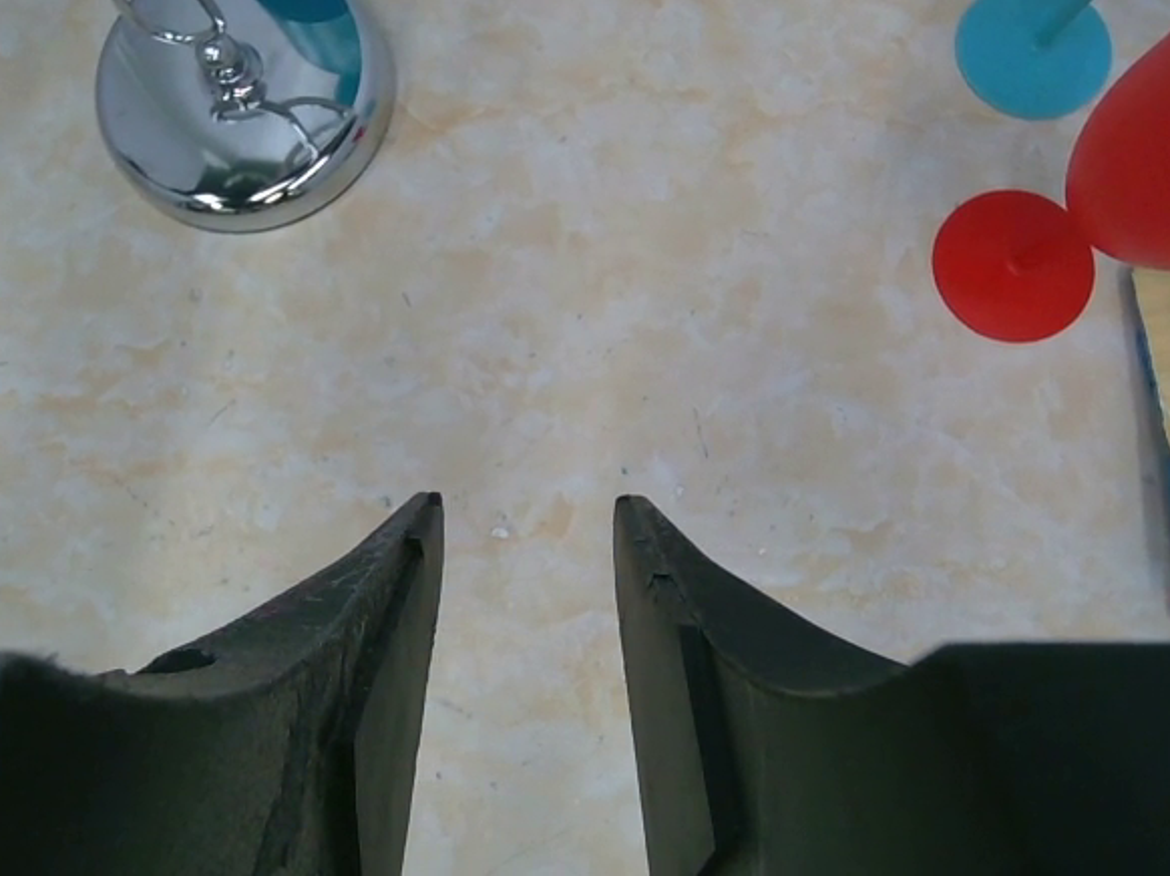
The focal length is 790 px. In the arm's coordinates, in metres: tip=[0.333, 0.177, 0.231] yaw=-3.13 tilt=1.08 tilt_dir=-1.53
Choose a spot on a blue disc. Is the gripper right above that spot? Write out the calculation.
Blue disc: at (1034, 81)
Spot straight below the gripper: (559, 542)
Error right in the picture ≈ 0.233 m
Error up in the picture ≈ 0.221 m
Picture right, in the arm's axes = (cos(yaw), sin(yaw)) = (cos(-3.13), sin(-3.13)) = (-1.000, -0.012)
Picture up, in the arm's axes = (-sin(yaw), cos(yaw)) = (0.012, -1.000)
Move = error right × picture right + error up × picture up = 0.233 × (-1.000, -0.012) + 0.221 × (0.012, -1.000) = (-0.230, -0.224) m
New position = tip + move = (0.333, 0.177) + (-0.230, -0.224) = (0.103, -0.047) m
Length of the move = √((-0.230)² + (-0.224)²) = 0.321 m
Lined up (within 0.02 m)? 0.321 ≥ 0.02, so no
